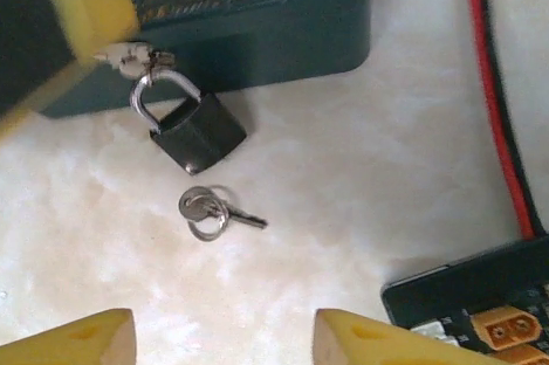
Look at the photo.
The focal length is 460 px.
**How far are you from the padlock near (199, 132)? Measure from the fingertips. Report lengths in inches. Just the number.**
4.3

